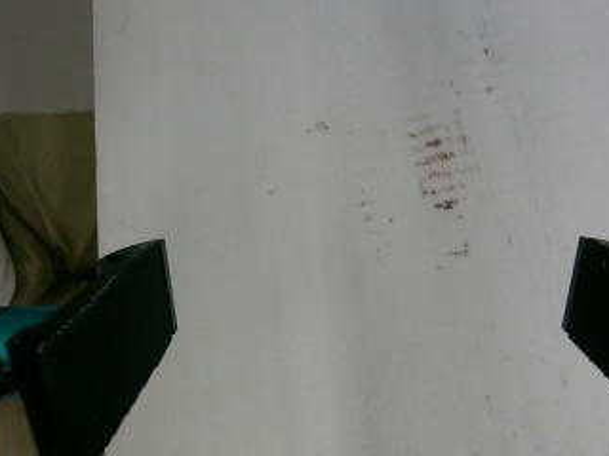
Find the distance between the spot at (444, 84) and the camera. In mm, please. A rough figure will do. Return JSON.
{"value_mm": 298}
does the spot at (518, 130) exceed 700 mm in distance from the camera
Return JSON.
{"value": false}
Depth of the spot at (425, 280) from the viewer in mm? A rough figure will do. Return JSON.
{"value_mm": 268}
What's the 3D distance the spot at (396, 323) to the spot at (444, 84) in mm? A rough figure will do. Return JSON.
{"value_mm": 176}
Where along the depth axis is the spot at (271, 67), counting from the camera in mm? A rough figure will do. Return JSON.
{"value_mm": 309}
